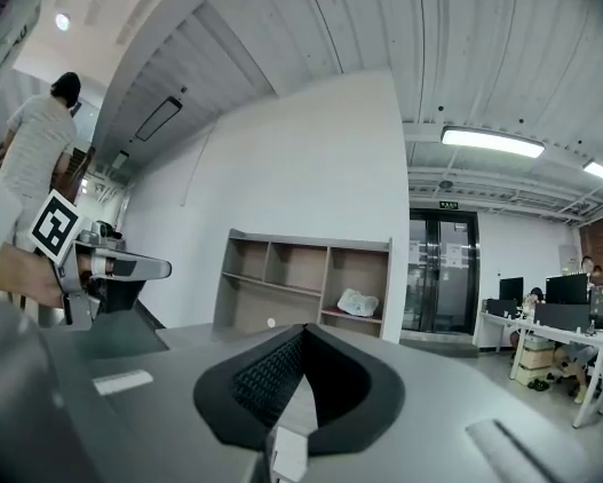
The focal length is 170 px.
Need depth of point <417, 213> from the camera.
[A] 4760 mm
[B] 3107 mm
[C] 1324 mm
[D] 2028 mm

B

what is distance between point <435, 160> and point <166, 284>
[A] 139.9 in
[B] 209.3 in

A

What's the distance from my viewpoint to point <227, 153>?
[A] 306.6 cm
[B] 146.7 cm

B

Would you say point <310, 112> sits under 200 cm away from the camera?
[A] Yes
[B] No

A

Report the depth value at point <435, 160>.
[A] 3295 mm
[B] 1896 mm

B

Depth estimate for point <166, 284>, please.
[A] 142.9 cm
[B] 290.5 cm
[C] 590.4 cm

A

